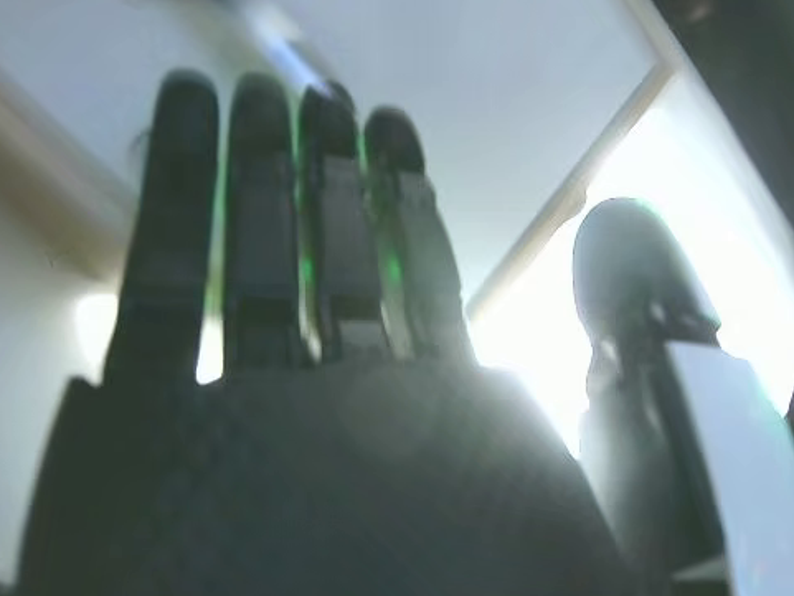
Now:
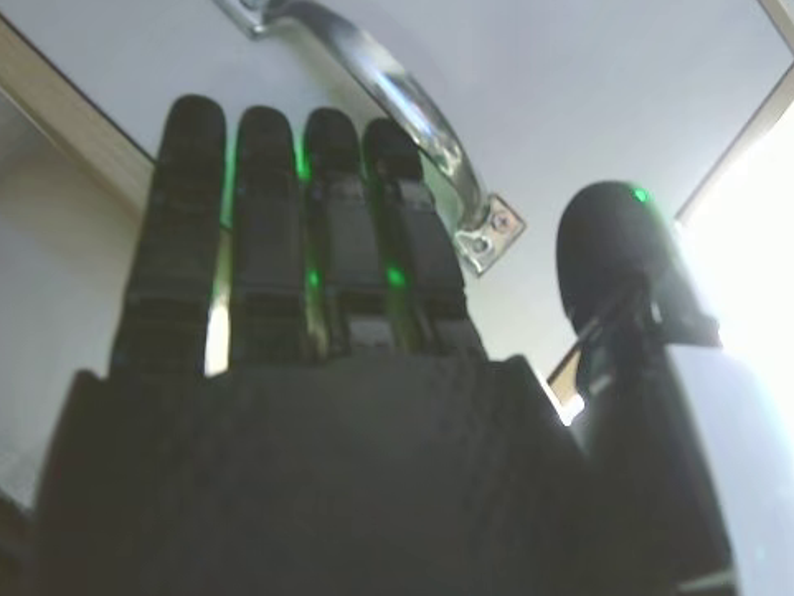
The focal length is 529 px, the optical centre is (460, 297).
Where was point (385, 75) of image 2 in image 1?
[286, 41]
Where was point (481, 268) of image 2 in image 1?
hidden
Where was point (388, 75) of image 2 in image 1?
[289, 35]
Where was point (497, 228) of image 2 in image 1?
hidden
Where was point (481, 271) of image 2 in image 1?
hidden
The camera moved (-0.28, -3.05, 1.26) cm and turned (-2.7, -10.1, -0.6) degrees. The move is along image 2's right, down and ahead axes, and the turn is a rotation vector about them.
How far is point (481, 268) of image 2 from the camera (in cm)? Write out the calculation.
In image 1: hidden, so can't triangulate
Depth: about 23.4 cm
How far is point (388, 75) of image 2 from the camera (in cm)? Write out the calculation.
In image 1: (289, 35)
Lens distortion: small
Corrected for the turn = (289, 35) rotated by (2.7, 10.1, 0.6) degrees = (387, 13)
Shift in y = 13 - 75 = -62 px
Pixels from centre = 13 - 297 = -284 px
Depth = (focal length * move down - pixels from centre * move ahead) / shift = (529 * (-3.05) - (-284) * 1.26) / (-62) = (-1613.45 - (-357.84)) / (-62) = -1255.61 / (-62) = 20.3 cm
